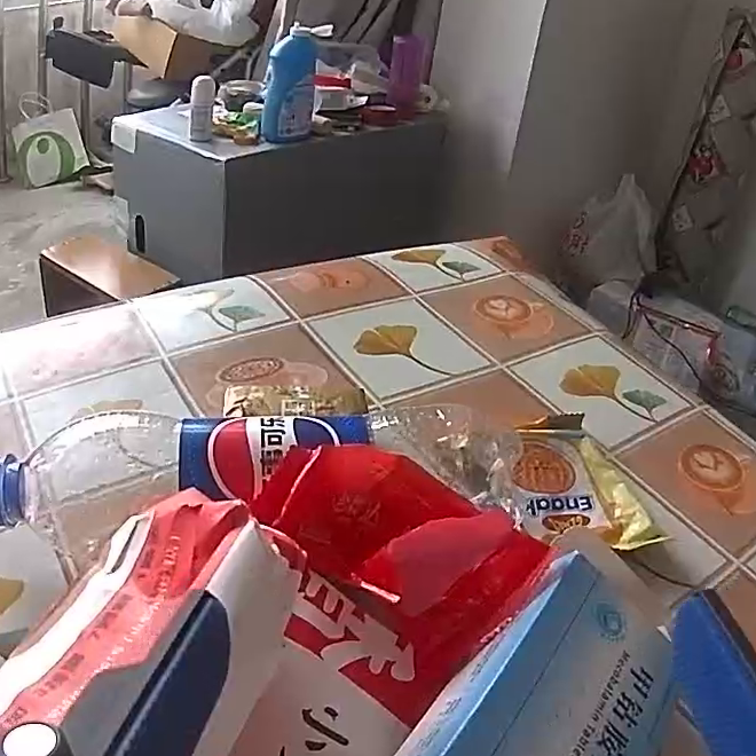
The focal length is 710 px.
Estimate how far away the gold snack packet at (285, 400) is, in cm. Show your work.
Actual span ≈ 8.2 cm
Edges: (224, 401), (365, 399)
Apparent span = sqrt((365 - 224)^2 + (401 - 399)^2) = 141 px
Distance from the camera = focal length * actual span / apparent span = 710 * 8.2 / 141 = 41.3 cm
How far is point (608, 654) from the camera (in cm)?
24.3
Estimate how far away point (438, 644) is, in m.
0.247
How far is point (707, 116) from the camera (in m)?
1.448
